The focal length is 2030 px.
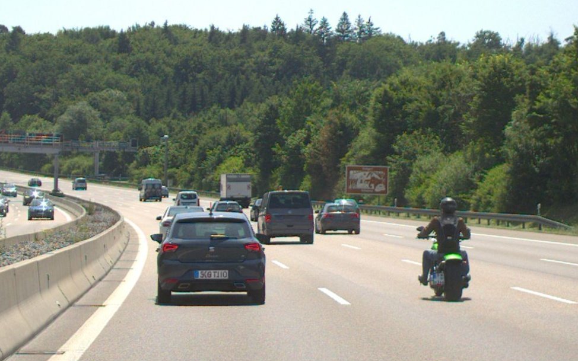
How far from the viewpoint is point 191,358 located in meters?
20.4

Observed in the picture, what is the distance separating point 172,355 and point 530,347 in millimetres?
4075

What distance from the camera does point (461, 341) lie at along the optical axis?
23.1m

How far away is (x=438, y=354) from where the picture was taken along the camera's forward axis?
21.0 meters

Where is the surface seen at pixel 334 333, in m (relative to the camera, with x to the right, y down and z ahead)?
(0.55, 1.82, 24.29)

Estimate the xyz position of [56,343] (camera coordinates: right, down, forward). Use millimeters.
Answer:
(-2587, 1801, 22500)

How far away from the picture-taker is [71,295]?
28787 millimetres

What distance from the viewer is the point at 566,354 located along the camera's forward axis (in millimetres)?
20831

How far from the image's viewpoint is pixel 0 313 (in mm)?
19764

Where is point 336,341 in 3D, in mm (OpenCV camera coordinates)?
(543, 1813, 23043)

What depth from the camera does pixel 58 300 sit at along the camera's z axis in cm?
2650

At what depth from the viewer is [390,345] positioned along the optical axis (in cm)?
2233

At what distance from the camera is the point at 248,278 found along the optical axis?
29.5 metres
